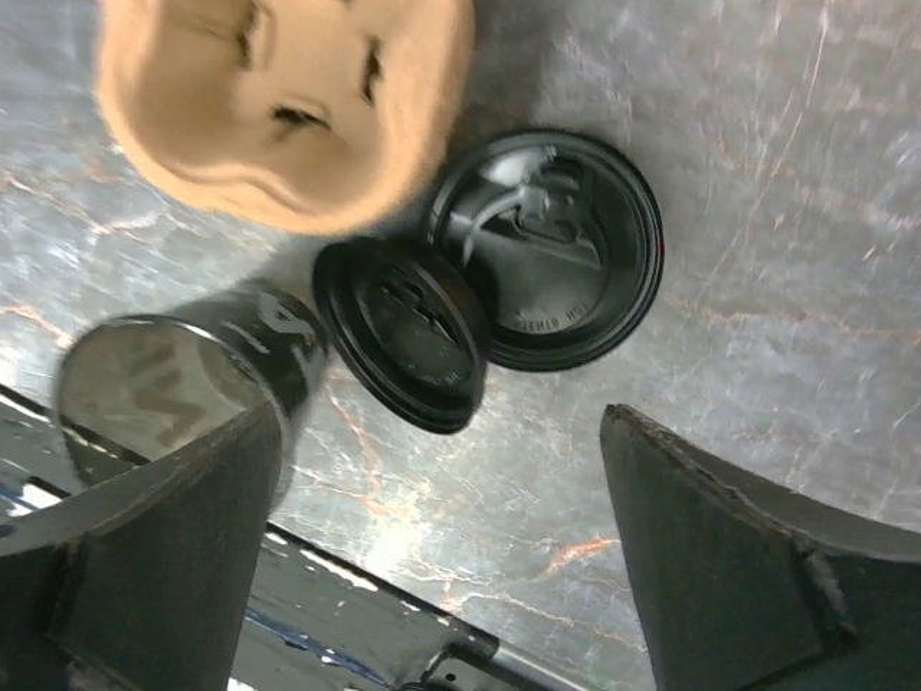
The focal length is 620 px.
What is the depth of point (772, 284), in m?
0.263
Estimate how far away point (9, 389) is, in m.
0.331
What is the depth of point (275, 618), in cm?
36.4
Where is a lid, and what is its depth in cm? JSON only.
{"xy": [543, 209], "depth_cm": 23.8}
